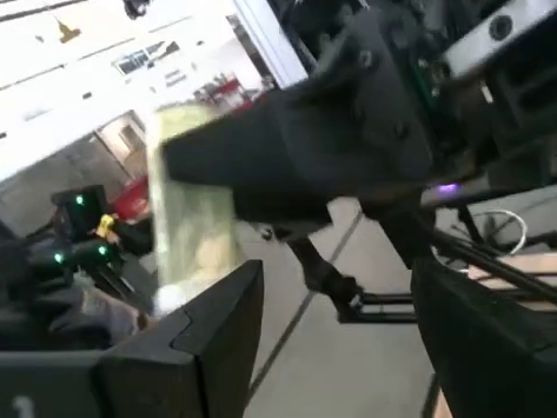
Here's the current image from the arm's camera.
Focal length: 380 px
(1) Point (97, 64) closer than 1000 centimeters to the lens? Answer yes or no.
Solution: Yes
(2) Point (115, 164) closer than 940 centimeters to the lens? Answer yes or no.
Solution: Yes
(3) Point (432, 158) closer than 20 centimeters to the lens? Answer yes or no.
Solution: Yes
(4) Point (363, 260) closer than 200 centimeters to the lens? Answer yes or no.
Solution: No
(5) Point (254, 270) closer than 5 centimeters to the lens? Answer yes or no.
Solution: No
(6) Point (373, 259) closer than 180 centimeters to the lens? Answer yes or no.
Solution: No
